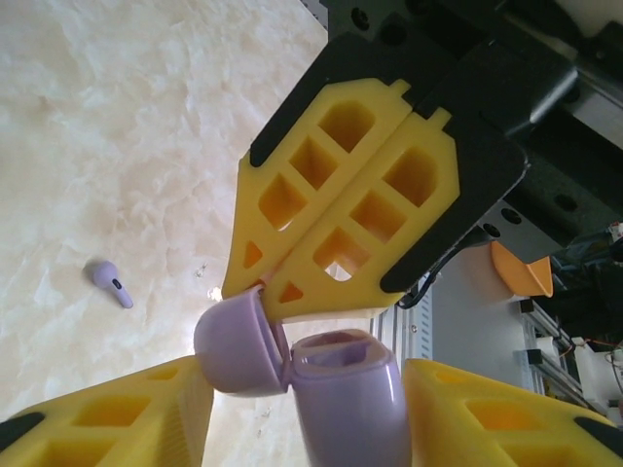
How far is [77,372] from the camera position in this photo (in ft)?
0.723

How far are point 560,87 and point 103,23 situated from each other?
336 millimetres

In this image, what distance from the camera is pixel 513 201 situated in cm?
11.5

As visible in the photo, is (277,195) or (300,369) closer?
(300,369)

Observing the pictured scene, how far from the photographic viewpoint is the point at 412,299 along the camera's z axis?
495mm

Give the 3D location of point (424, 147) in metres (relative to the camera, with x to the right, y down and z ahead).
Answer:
(0.025, -0.019, 0.081)

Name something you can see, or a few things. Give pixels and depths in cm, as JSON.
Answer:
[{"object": "open purple charging case", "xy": [346, 399], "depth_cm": 6.5}]

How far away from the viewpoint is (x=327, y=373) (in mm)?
67

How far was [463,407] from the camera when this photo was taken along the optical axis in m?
0.067

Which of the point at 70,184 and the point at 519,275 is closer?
the point at 70,184

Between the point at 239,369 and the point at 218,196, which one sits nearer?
the point at 239,369

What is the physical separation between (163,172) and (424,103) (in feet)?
0.847

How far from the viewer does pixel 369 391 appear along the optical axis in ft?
0.215

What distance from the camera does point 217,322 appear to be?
73 mm

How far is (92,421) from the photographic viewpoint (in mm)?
66

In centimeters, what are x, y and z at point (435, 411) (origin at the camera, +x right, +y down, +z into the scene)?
(2.4, 3.2, 7.0)

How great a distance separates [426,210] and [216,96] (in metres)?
0.330
